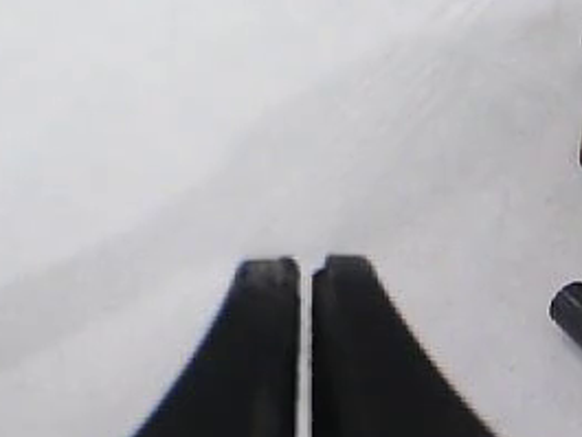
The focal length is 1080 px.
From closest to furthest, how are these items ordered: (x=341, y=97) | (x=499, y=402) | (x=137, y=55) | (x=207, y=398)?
(x=207, y=398) → (x=499, y=402) → (x=341, y=97) → (x=137, y=55)

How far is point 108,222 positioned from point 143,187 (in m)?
0.024

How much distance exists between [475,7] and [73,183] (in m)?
0.224

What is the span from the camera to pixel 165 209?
1.710ft

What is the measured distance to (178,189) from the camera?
52.6 centimetres

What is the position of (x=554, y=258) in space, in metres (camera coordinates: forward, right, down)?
(0.418, 0.100, 0.015)

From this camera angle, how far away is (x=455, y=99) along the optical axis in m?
0.490

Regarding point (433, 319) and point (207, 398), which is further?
point (433, 319)

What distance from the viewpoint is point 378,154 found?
0.488 meters

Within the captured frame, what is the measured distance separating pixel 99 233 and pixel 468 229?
186 mm

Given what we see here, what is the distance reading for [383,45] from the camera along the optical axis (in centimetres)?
53.3

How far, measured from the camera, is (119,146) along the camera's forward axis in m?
0.566

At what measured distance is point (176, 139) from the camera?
1.807 ft

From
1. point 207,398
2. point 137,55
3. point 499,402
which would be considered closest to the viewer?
point 207,398

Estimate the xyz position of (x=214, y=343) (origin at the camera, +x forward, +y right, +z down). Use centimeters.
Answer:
(10.0, -0.7, 1.1)

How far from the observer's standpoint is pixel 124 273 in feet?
1.660

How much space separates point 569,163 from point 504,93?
0.177ft

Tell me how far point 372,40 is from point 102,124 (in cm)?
15.6

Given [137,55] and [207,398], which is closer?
[207,398]

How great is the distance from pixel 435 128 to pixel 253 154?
3.60 inches

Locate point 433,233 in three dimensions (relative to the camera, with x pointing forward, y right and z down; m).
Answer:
(0.448, 0.059, 0.006)

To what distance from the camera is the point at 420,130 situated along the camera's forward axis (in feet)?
1.598

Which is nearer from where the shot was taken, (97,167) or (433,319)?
(433,319)
